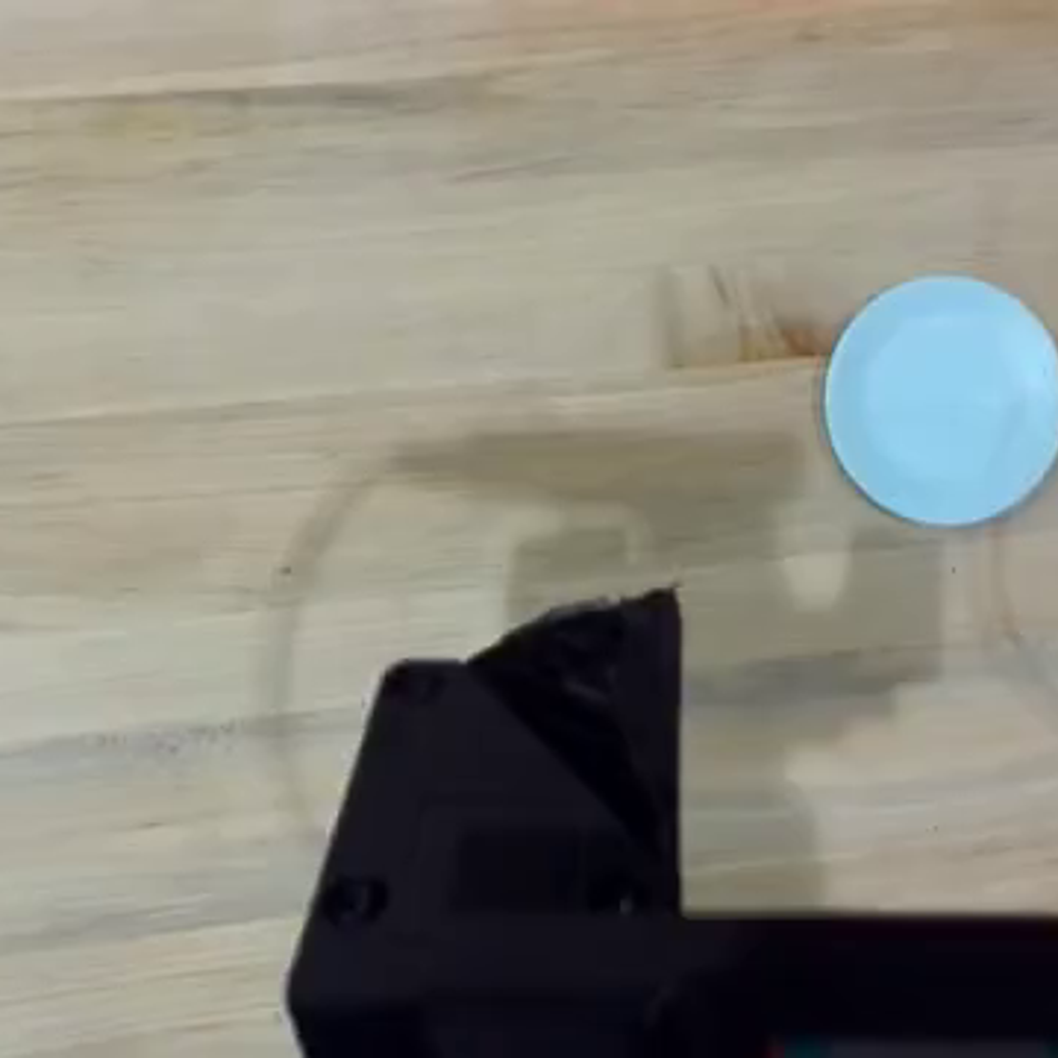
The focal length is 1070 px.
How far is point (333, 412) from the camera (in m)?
0.476
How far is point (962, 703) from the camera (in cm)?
50.5
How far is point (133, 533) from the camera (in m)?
0.468
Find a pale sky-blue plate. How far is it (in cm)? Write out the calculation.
Location: (947, 380)
Opposite edges: (858, 313), (1033, 488)
Size in the image = √((1033 - 858)² + (488 - 313)²) = 247 px
True size ≈ 11.5 cm
Distance from the camera = focal length · true size / size in the image = 1070 · 11.5 / 247 = 49.8 cm
